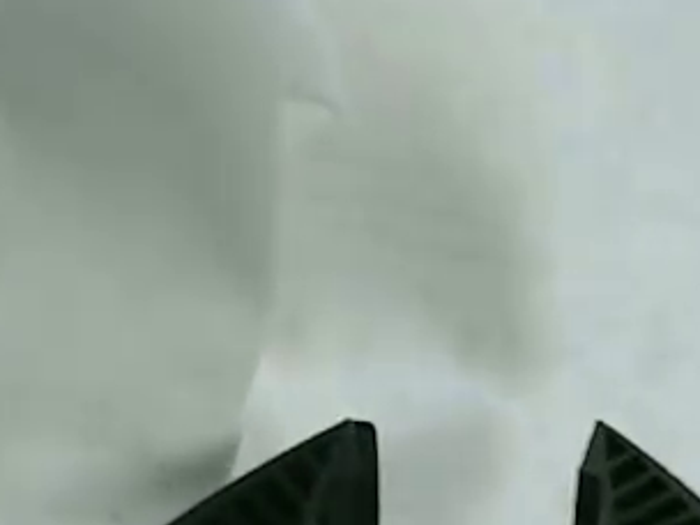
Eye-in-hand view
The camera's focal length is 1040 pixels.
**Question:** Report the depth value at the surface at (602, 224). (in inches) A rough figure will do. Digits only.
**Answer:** 5

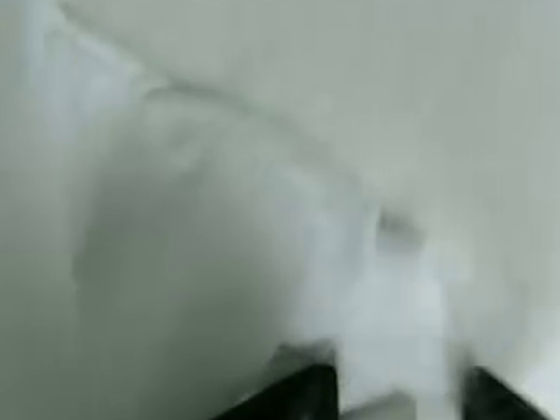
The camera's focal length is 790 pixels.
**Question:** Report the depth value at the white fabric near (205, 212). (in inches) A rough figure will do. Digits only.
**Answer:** 5

